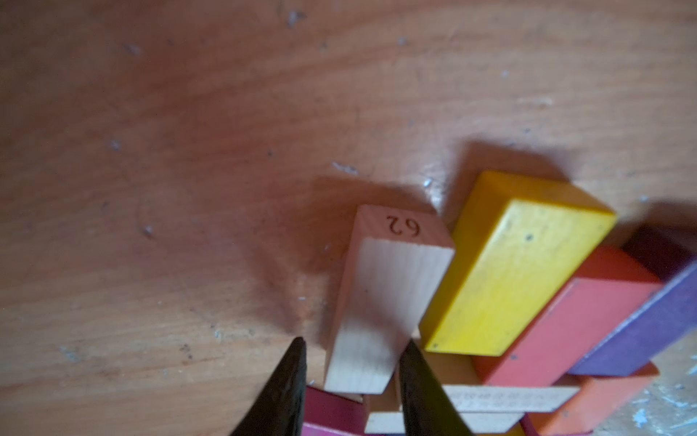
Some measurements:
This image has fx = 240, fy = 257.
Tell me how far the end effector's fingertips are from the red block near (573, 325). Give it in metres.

It measures 0.076 m.

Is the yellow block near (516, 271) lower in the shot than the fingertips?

No.

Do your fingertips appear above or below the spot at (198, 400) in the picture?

The fingertips appear above the spot at (198, 400) in the picture.

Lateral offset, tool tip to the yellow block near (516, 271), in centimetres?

Looks like 4.5 cm to the right.

